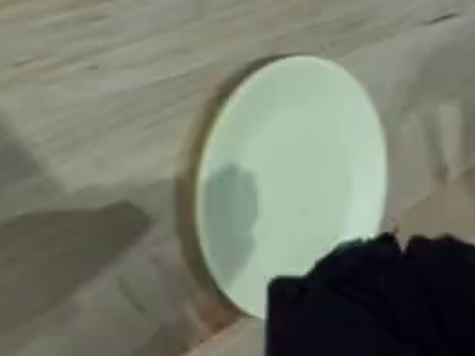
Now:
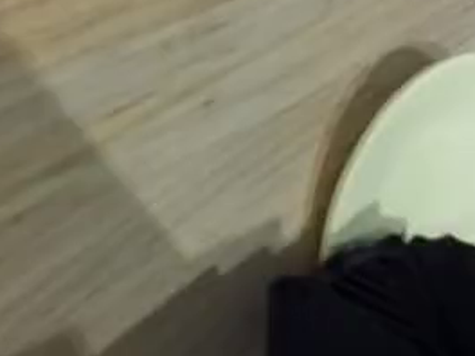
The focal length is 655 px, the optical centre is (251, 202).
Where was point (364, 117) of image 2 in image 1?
[231, 92]
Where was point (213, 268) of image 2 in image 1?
[101, 186]
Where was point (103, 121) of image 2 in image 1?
[10, 68]
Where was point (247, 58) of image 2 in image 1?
[127, 40]
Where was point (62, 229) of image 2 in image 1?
out of view
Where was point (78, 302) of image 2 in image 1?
out of view
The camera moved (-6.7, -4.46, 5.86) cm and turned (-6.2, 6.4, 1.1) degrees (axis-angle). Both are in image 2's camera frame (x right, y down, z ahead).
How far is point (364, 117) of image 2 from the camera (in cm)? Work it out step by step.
In image 1: (231, 92)
Lens distortion: small
Corrected for the turn = (231, 92) rotated by (6.2, -6.4, -1.1) degrees = (153, 17)
Disparity in x = 153 - 364 = -211 px
Pixels from centre = 153 - 251 = -98 px
Depth = (focal length * move right - pixels from centre * move ahead) / disparity = (655 * (-6.7) - (-98) * 5.86) / (-211) = (-4388.5 - (-574.28)) / (-211) = -3814.22 / (-211) = 18.1 cm
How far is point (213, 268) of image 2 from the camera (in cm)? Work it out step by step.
In image 1: (101, 186)
Lens distortion: small
Corrected for the turn = (101, 186) rotated by (6.2, -6.4, -1.1) degrees = (19, 117)
Disparity in x = 19 - 213 = -194 px
Pixels from centre = 19 - 251 = -232 px
Depth = (focal length * move right - pixels from centre * move ahead) / disparity = (655 * (-6.7) - (-232) * 5.86) / (-194) = (-4388.5 - (-1359.52)) / (-194) = -3028.98 / (-194) = 15.6 cm
